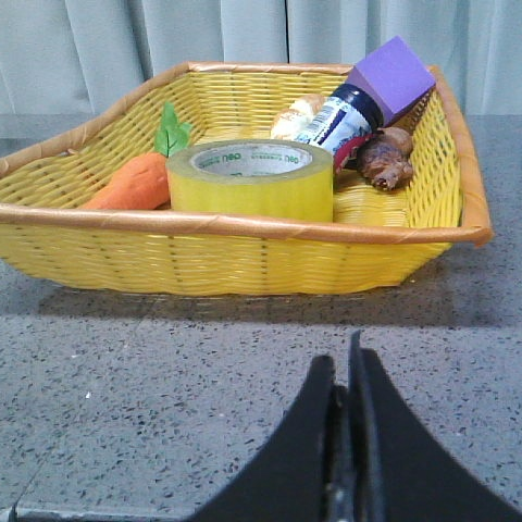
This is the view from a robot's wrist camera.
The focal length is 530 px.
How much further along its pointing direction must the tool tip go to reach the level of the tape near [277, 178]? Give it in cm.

21.7

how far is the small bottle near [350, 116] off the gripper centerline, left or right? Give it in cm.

right: 0.6

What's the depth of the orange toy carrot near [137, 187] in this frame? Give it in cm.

37.4

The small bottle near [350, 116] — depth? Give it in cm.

42.9

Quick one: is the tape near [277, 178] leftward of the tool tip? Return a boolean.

True

